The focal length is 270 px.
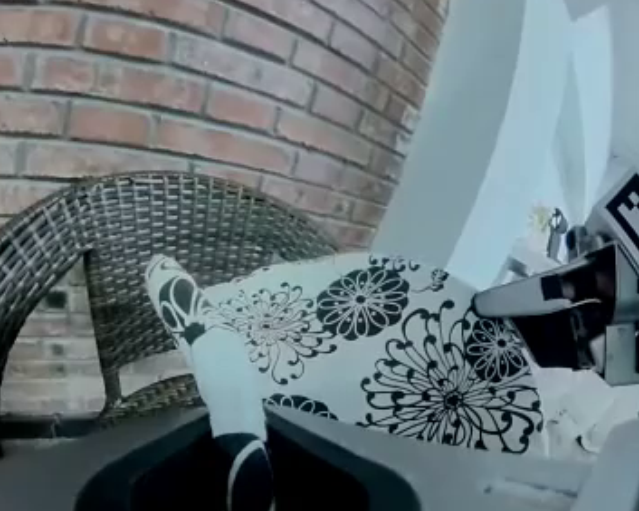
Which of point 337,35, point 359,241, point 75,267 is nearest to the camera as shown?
point 75,267

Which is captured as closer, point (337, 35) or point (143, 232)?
point (143, 232)

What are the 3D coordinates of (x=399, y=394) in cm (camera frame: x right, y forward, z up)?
(6.7, 20.6, -10.7)

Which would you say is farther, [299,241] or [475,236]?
[475,236]

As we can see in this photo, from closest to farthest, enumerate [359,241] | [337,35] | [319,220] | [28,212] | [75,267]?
1. [28,212]
2. [75,267]
3. [337,35]
4. [319,220]
5. [359,241]

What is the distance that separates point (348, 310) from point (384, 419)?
10.5cm

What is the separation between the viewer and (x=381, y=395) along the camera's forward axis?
20.7 cm

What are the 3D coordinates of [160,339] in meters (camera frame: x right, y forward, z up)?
(-0.226, 0.337, -0.124)

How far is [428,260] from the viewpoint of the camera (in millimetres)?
624

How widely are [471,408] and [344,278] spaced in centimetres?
16.8

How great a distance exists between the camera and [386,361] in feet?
0.736

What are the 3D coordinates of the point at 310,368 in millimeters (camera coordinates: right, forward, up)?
(-5, 230, -99)

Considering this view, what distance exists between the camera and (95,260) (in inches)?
9.39

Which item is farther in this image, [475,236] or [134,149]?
[475,236]

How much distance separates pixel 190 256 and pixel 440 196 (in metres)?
0.532

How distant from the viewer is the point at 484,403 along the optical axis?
0.192 metres

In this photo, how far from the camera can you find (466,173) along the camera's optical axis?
22.20 inches

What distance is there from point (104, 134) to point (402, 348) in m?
0.434

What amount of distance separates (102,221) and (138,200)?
5.6 centimetres

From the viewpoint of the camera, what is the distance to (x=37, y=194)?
0.243m

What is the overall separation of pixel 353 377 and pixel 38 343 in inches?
21.07

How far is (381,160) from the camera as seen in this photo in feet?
2.033

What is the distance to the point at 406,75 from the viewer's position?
55.7 cm
